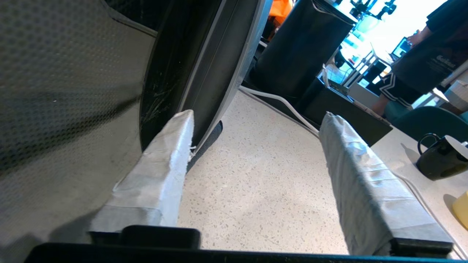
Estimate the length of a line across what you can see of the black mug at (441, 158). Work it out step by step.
True span ≈ 10.3 cm
Edge pixels: (441, 138), (441, 179)
Span in the image = 179 - 138 = 41 px
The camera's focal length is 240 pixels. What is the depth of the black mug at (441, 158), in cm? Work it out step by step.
Depth = focal length × true span / span in the image = 240 × 10.3 / 41 = 60.3 cm
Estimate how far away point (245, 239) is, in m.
0.28
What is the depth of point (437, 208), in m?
0.51
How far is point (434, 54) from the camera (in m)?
1.48
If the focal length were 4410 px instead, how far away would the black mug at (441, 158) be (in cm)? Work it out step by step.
Depth = focal length × true span / span in the image = 4410 × 10.3 / 41 = 1107.9 cm
